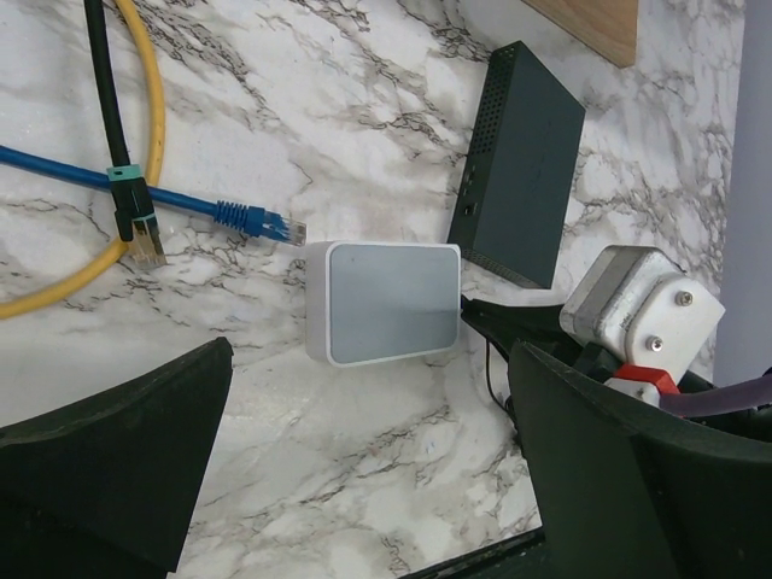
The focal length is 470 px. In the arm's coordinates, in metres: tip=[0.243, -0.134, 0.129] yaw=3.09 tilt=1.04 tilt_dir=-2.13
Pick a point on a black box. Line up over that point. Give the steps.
Black box: at (524, 147)
Spot straight below the gripper: (231, 328)
Offset right in the image: about 0.207 m
Offset up in the image: about 0.121 m
Image right, in the arm's axes = (cos(yaw), sin(yaw)) = (cos(3.09), sin(3.09)) = (-0.999, 0.052)
Image up, in the arm's axes = (-sin(yaw), cos(yaw)) = (-0.052, -0.999)
Move = offset right * image right + offset up * image up = 0.207 * (-0.999, 0.052) + 0.121 * (-0.052, -0.999) = (-0.213, -0.110) m
New position = tip + move = (0.243, -0.134) + (-0.213, -0.110) = (0.030, -0.244) m
Length of the move = sqrt((-0.213)^2 + (-0.110)^2) = 0.240 m
Lined up before the move (within 0.02 m)? 0.240 >= 0.02, so no
